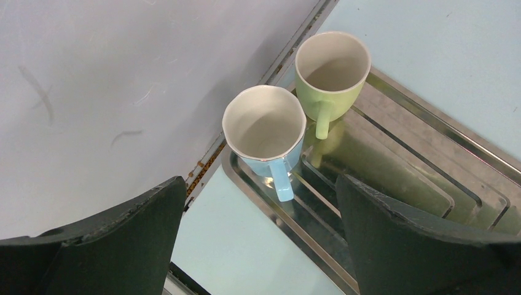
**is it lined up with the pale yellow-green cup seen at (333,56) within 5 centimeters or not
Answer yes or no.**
No

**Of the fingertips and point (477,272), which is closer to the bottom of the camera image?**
Point (477,272)

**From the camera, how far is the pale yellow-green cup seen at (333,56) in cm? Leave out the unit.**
32.5

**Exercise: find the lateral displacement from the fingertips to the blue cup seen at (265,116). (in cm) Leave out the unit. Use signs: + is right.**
+0.5

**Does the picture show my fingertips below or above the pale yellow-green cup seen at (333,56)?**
Below

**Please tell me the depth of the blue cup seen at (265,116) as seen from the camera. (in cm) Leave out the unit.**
31.9

